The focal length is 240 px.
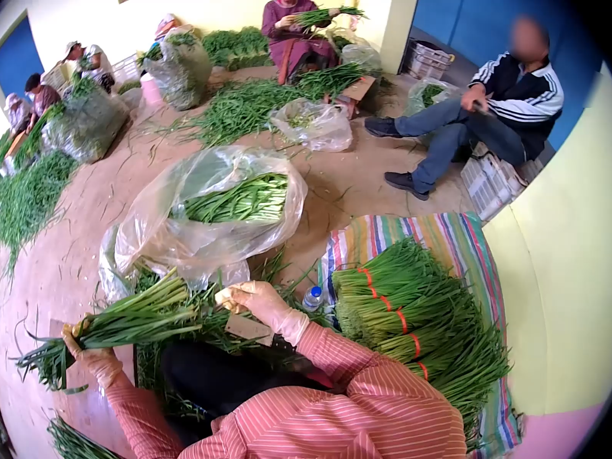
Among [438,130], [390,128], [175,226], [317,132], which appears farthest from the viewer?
[317,132]

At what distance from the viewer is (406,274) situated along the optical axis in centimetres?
79.1

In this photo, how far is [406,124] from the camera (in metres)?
1.076

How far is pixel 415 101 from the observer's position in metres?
1.266

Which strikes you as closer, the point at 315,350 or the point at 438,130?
the point at 315,350

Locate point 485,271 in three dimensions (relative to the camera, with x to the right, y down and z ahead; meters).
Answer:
(0.991, 0.221, 0.996)

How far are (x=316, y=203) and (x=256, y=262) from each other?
41.6 centimetres

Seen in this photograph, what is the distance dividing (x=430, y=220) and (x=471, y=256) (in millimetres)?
323

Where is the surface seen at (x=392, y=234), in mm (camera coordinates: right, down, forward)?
(418, 22, 1078)

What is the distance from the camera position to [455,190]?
1.308 metres

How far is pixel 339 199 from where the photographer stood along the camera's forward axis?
1.161 metres

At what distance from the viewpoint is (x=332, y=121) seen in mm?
1269

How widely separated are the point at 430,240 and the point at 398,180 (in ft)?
1.192

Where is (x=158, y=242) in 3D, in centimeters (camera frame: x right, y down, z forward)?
(-48.9, 4.3, 67.1)

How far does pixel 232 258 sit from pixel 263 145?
0.859 meters

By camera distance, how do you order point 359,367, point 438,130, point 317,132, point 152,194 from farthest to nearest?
point 317,132
point 438,130
point 152,194
point 359,367

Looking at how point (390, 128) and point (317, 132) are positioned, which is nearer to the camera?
point (390, 128)

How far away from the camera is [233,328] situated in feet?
2.419

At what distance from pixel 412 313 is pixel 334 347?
385 mm

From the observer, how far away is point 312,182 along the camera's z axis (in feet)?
3.897

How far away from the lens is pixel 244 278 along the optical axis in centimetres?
73.1

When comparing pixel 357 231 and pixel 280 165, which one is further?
pixel 357 231

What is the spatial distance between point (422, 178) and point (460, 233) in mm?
390
